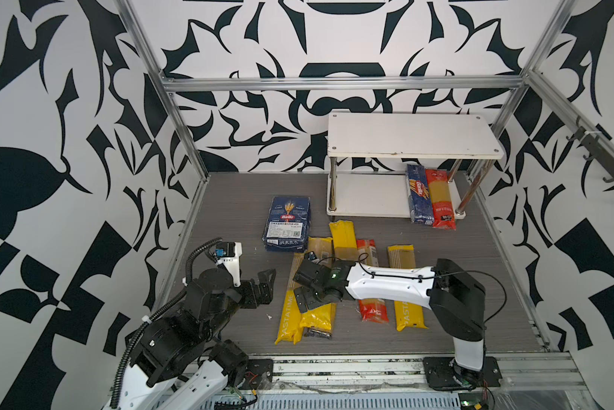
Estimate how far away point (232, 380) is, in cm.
65.5
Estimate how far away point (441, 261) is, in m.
0.510
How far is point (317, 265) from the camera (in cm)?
67.0
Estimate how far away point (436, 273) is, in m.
0.503
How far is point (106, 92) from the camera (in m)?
0.727
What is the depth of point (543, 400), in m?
0.714
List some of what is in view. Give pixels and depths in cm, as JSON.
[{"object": "red yellow spaghetti bag", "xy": [442, 208], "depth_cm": 98.4}, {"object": "white slotted cable duct", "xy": [426, 404], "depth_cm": 71.2}, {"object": "small circuit board", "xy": [477, 404], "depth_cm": 71.3}]
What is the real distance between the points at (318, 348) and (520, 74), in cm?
107.6
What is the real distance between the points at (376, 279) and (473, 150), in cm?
50.5
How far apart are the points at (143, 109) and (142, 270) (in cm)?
50.5
